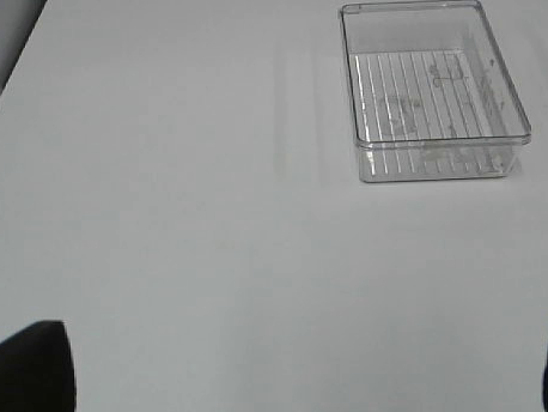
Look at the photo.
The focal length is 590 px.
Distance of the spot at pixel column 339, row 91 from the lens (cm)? 55.3
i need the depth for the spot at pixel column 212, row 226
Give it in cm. 45.6
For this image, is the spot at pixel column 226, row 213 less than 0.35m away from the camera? no
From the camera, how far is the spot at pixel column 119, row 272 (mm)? 434
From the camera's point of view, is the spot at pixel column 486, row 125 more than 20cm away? yes
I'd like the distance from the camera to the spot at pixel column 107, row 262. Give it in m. 0.441
